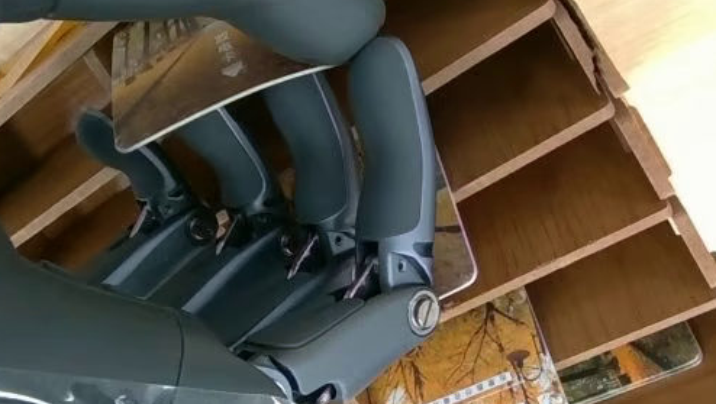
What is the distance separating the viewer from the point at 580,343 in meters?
0.169

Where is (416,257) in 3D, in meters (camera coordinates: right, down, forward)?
(0.013, 0.012, 0.133)

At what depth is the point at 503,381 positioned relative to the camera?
16.9 centimetres

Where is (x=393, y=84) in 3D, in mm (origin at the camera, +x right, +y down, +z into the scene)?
(8, -25, 132)

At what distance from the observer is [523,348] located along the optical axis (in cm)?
17.0

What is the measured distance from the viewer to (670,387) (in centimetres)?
17.2

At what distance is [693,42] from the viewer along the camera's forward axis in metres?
0.251

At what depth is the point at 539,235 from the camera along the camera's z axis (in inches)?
6.64

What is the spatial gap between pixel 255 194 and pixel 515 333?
0.266 ft

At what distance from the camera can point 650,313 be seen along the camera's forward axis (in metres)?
0.163

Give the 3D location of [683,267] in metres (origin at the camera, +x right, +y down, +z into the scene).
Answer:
(0.087, 0.018, 0.165)

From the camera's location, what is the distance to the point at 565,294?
7.06 inches

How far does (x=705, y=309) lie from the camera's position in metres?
0.156

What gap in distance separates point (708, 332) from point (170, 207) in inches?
6.11
